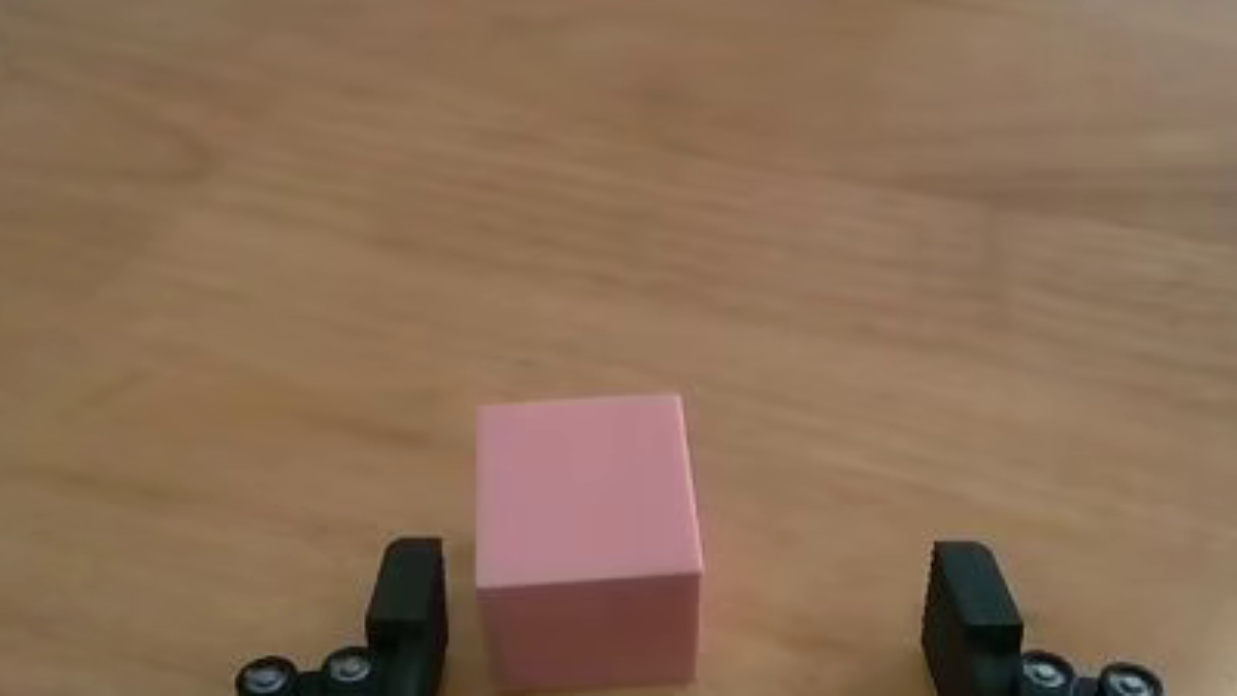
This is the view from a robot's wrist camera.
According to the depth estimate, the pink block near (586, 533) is 16 cm from the camera.
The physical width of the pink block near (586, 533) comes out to 3 cm.
